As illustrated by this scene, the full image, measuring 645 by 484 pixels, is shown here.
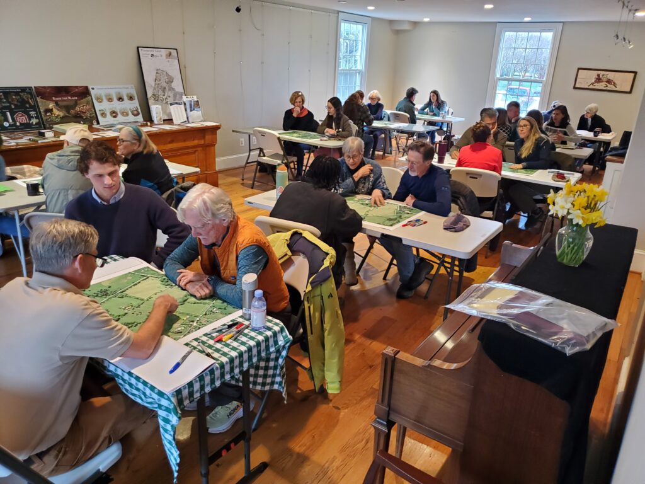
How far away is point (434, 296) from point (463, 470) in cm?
223

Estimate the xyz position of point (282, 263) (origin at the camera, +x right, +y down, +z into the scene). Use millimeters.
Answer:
(-182, 99, 2123)

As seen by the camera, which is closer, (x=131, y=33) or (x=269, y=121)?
(x=131, y=33)

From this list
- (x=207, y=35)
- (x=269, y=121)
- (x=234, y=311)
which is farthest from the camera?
(x=269, y=121)

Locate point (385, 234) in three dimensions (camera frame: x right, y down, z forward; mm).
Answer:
(369, -43, 2744)

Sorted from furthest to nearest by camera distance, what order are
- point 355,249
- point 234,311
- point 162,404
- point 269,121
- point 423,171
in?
point 269,121 → point 355,249 → point 423,171 → point 234,311 → point 162,404

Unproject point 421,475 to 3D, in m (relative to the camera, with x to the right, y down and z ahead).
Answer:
(0.25, 0.60, 1.20)

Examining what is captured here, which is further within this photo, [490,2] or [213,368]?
[490,2]

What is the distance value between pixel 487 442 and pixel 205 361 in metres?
0.84

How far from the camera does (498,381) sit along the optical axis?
114 cm

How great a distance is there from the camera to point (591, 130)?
8141 mm

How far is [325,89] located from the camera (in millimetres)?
8719

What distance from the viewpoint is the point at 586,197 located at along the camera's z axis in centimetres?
158

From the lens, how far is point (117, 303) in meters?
1.79

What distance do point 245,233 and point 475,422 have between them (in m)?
1.11

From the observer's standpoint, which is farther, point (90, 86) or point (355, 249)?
point (90, 86)

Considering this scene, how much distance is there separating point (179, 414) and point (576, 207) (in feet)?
4.65

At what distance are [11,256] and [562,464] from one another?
4200 millimetres

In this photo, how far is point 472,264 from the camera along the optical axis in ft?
10.7

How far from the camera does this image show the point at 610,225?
1.79 m

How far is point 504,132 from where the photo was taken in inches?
240

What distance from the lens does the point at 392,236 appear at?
2.70 m

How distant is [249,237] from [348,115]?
5727 mm
